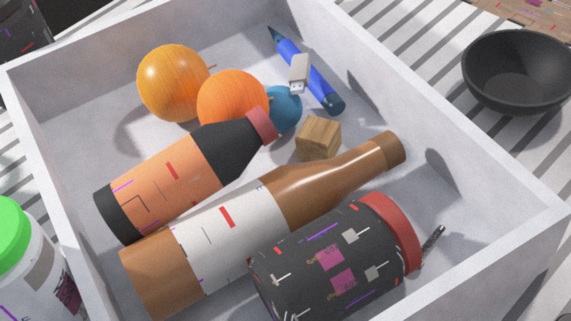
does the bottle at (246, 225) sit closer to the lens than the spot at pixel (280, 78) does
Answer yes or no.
yes
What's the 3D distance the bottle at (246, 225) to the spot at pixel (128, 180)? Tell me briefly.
93 millimeters
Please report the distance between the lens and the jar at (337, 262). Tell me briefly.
Depth: 394 millimeters.
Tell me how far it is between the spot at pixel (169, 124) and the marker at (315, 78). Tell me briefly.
roughly 149 millimeters
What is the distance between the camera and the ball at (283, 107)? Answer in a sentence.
That's 531 millimeters.
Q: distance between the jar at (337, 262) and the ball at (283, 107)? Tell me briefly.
Around 181 millimeters, point to point.
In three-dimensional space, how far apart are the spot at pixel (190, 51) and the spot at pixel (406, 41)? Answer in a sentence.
It's about 226 millimeters.
